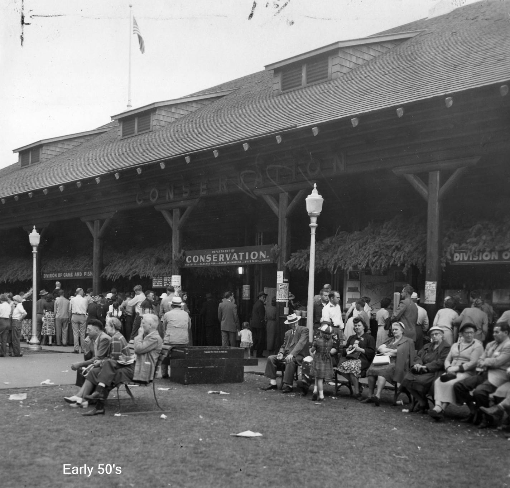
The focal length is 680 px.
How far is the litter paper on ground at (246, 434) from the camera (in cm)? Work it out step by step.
Edge pixels: (231, 434), (262, 434)
Actual span ≈ 34.8 cm
Apparent span = 262 - 231 = 31 px
Depth = focal length × actual span / apparent span = 680 × 34.8 / 31 = 763.4 cm
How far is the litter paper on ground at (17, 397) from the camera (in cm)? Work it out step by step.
Edge pixels: (8, 397), (27, 396)
Actual span ≈ 26.9 cm
Apparent span = √((27 - 8)² + (397 - 396)²) = 19 px
Depth = focal length × actual span / apparent span = 680 × 26.9 / 19 = 962.7 cm
